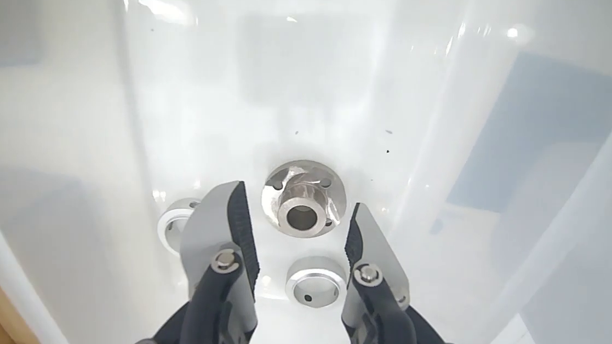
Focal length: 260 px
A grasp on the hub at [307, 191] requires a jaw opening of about 5.4 cm.
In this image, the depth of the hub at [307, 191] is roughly 15.5 cm.
